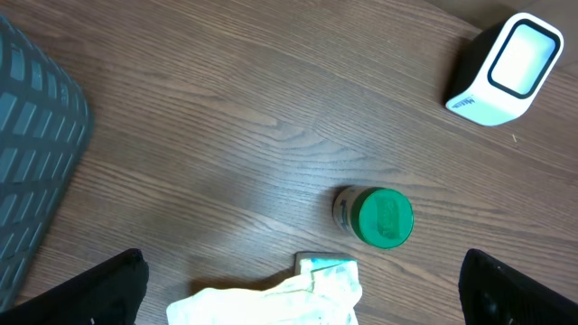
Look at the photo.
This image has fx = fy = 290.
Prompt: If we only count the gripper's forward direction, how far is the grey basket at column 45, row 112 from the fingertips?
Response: 5.7 in.

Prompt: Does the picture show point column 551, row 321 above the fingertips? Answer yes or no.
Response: No.

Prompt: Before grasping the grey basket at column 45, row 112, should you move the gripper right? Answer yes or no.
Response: No.

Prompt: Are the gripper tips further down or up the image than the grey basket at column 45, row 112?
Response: Down.

